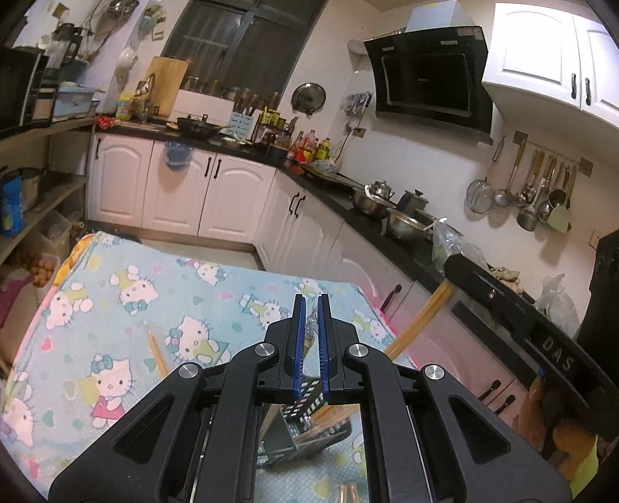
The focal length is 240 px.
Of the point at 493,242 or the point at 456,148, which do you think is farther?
the point at 456,148

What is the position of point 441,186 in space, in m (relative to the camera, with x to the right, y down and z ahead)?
(0.695, -0.337, 1.121)

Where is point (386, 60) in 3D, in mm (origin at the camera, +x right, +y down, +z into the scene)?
(484, -1188, 1121)

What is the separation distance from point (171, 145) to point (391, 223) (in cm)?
123.7

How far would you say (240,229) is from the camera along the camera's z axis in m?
1.66

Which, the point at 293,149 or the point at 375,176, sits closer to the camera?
the point at 375,176

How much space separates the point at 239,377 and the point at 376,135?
1.80 m

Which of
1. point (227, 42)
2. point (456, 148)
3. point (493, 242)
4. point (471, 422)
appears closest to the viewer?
point (471, 422)

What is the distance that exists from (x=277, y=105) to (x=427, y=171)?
53.31 inches

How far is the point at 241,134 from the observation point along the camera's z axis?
175.8 cm

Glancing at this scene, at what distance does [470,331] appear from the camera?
1.493 ft

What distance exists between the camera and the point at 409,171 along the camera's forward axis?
130.4 cm

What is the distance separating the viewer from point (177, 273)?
48.3cm

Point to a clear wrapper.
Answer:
(309, 329)

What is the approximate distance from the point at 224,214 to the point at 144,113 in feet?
3.28

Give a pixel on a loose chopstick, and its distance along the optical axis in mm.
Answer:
(158,354), 161 mm

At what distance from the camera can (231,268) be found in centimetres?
58.5

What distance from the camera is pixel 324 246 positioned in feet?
3.34

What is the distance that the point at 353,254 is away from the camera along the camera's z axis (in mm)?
853

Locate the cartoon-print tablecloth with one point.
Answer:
(113, 309)
